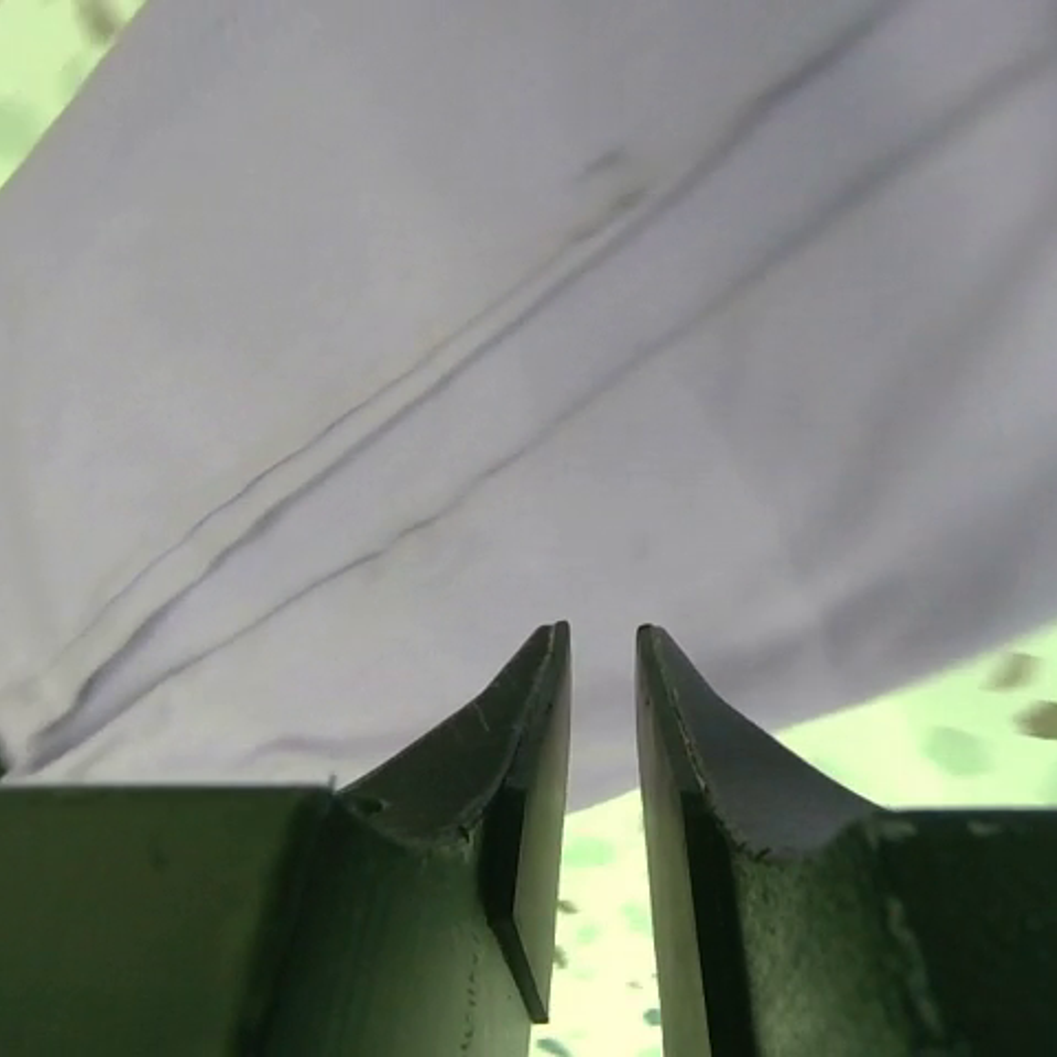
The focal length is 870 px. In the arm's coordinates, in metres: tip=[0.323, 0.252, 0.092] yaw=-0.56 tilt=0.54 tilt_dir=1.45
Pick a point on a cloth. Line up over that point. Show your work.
Cloth: at (826, 340)
Going straight down, the gripper lands at: (683, 489)
Error right in the picture ≈ 0.033 m
Error up in the picture ≈ 0.040 m
Picture right, in the arm's axes = (cos(yaw), sin(yaw)) = (cos(-0.56), sin(-0.56)) = (0.847, -0.531)
Picture up, in the arm's axes = (-sin(yaw), cos(yaw)) = (0.531, 0.847)
Move = error right × picture right + error up × picture up = 0.033 × (0.847, -0.531) + 0.040 × (0.531, 0.847) = (0.049, 0.016) m
Goal = tip + move = (0.323, 0.252) + (0.049, 0.016) = (0.372, 0.268) m
Length of the move = √(0.049² + 0.016²) = 0.052 m
Already lined up (within 0.02 m)? 0.052 ≥ 0.02, so no
